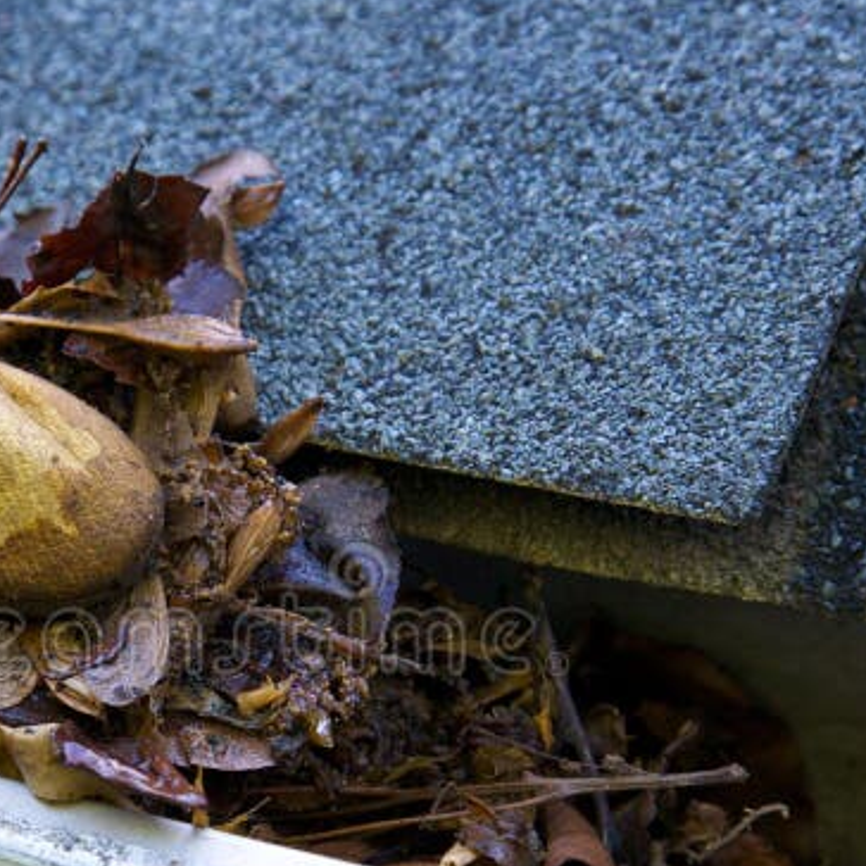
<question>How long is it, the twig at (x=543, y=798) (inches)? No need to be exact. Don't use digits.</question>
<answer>four inches</answer>
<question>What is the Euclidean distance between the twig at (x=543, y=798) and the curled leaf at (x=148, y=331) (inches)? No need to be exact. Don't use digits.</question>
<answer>five inches</answer>
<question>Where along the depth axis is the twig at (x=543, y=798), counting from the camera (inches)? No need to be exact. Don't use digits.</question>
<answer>twenty-one inches</answer>
